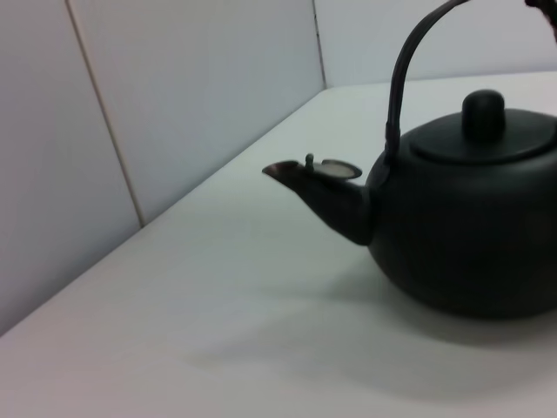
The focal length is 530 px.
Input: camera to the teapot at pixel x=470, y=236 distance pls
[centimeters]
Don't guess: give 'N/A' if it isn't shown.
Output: Looks like 24.8 centimeters.
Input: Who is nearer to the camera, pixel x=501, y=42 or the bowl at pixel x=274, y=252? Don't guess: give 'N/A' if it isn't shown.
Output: N/A
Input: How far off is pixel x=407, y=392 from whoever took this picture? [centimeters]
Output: Roughly 24.9 centimeters.
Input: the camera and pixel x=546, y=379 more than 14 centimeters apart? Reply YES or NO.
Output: YES
